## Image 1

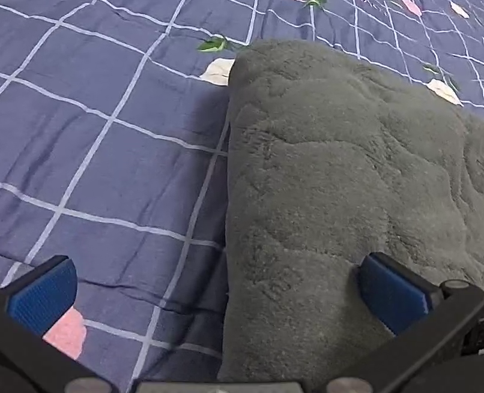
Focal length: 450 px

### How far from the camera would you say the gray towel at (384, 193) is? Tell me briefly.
The camera is 0.171 metres from the gray towel at (384, 193).

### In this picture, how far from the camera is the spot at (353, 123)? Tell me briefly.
Somewhere near 0.188 metres.

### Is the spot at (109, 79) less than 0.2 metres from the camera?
No.

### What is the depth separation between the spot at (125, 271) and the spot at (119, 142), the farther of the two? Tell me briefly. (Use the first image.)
By about 0.041 metres.

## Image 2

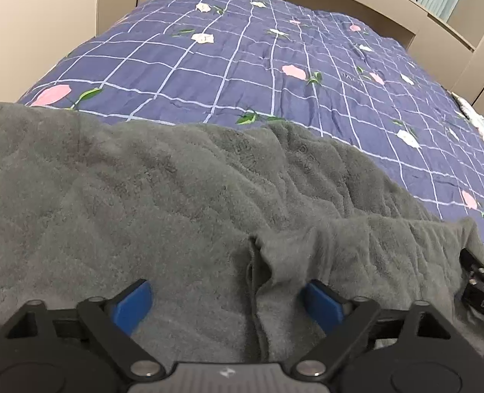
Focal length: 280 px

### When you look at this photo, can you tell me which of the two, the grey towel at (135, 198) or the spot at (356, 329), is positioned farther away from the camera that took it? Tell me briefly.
That's the grey towel at (135, 198).

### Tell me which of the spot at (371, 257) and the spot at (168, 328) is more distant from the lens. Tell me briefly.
the spot at (371, 257)

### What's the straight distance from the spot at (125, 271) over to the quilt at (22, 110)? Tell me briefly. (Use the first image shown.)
That's roughly 0.108 metres.

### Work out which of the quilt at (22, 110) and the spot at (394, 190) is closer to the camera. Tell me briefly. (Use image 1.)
The closer one is the spot at (394, 190).

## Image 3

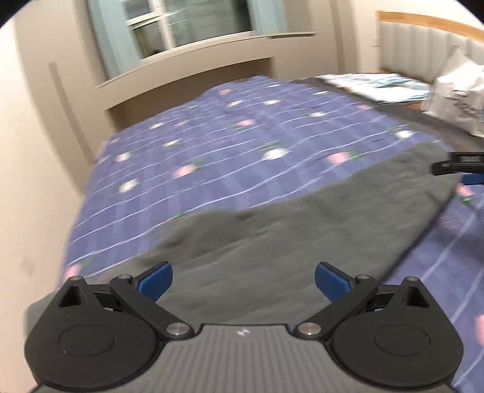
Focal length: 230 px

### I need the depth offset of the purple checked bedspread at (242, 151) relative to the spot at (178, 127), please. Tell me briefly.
-0.263 metres.

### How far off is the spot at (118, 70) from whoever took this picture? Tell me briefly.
About 1.426 metres.

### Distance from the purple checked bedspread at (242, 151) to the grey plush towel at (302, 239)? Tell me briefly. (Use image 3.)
It comes to 0.315 metres.

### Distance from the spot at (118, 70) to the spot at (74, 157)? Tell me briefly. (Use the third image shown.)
roughly 0.826 metres

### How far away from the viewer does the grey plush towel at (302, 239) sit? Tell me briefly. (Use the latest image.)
Maybe 0.285 metres.

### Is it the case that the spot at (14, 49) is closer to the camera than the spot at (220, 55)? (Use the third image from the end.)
Yes.

